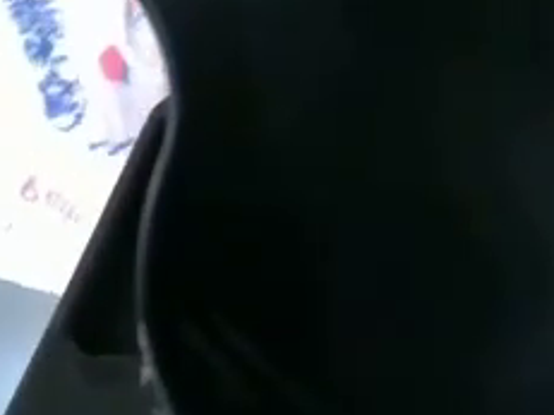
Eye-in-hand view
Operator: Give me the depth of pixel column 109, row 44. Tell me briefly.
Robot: The depth of pixel column 109, row 44 is 21.2 in.
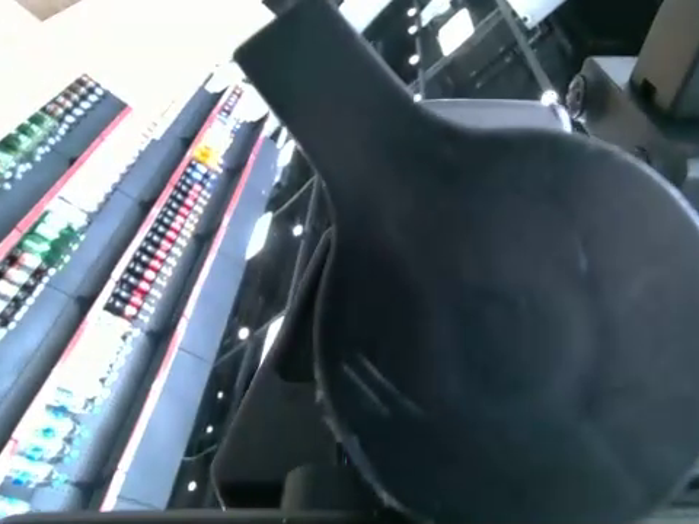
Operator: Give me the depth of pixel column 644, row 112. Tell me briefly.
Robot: The depth of pixel column 644, row 112 is 6.2 in.
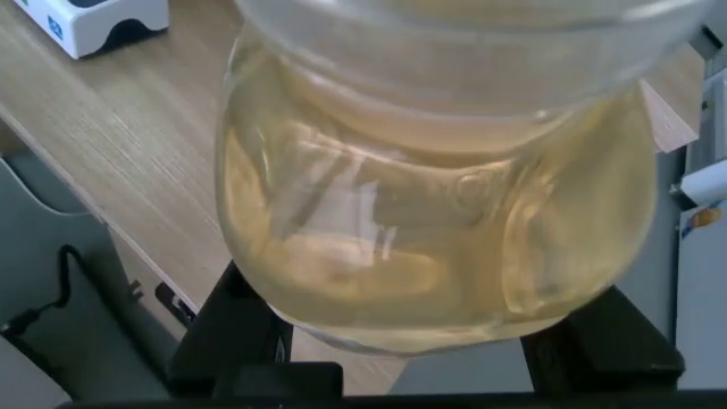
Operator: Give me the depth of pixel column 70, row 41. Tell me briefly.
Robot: The depth of pixel column 70, row 41 is 13.8 in.
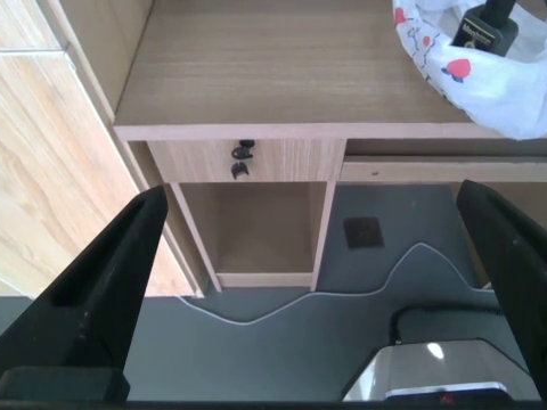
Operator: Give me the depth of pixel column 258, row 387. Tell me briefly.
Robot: The depth of pixel column 258, row 387 is 38.2 in.
